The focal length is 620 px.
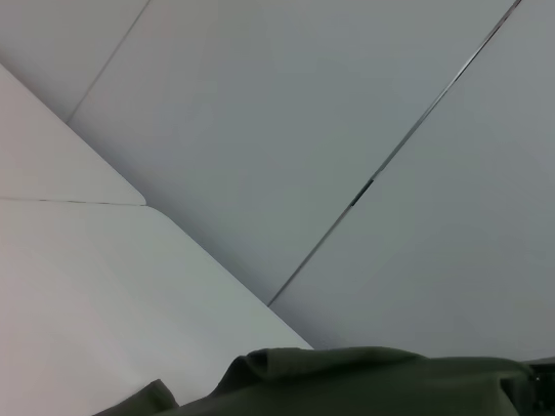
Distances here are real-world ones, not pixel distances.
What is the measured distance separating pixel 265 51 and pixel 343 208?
0.232m

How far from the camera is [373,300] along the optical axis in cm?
79.7

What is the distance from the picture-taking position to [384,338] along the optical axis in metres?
0.793

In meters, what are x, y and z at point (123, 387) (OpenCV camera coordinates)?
(-0.106, 0.124, 0.430)

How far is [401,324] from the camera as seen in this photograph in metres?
0.787

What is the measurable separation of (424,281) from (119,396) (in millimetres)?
465

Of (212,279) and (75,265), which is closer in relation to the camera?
(75,265)

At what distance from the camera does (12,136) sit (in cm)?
70.1

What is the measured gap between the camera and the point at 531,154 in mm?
745

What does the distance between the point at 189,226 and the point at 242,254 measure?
0.084 meters

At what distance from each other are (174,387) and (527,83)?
54.3 centimetres

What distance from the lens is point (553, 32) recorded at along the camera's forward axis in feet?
2.424

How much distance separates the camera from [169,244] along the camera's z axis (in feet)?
2.422

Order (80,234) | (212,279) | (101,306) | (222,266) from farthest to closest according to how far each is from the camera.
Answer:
(222,266)
(212,279)
(80,234)
(101,306)

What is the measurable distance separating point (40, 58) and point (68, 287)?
53.3 cm

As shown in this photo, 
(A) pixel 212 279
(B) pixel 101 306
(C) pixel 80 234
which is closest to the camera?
(B) pixel 101 306

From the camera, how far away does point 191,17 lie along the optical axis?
857 millimetres

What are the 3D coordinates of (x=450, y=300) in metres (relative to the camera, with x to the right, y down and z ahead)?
(0.213, 0.115, 0.771)

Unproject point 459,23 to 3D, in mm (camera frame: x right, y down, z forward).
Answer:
(220, -224, 766)

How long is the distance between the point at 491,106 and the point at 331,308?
32.0 centimetres

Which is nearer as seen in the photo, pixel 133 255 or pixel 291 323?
pixel 133 255

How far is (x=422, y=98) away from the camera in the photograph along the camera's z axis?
30.66 inches

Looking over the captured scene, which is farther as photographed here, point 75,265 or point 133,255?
point 133,255
